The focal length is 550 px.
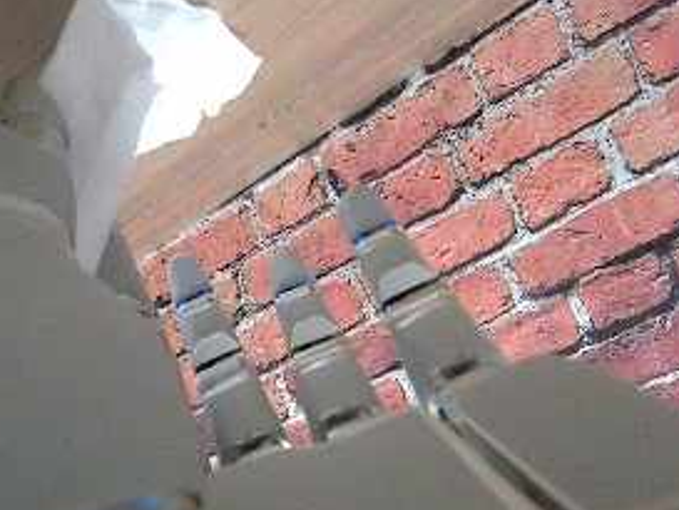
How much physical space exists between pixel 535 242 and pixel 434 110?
0.599 feet

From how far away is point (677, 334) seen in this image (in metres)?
0.742

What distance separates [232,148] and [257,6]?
0.220 meters

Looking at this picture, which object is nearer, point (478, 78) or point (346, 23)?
point (346, 23)

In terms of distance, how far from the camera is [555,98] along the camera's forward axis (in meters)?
0.720

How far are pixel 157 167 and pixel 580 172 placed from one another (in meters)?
0.522

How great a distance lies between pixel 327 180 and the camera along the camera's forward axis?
721 mm

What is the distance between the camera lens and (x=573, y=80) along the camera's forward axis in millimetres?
719

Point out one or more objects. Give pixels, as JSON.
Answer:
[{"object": "crumpled tissue", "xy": [138, 53]}]

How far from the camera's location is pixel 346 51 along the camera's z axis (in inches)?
16.00

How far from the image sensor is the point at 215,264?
727mm

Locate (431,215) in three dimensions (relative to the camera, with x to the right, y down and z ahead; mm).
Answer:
(99, -40, 727)

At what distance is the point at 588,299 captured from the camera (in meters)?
0.737

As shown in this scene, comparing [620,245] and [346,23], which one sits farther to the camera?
[620,245]

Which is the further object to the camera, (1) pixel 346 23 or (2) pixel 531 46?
(2) pixel 531 46

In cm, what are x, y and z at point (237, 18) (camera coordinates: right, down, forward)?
(-4.4, -8.9, 23.7)

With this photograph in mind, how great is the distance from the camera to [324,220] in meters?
0.724

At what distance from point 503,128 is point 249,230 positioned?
0.306 metres
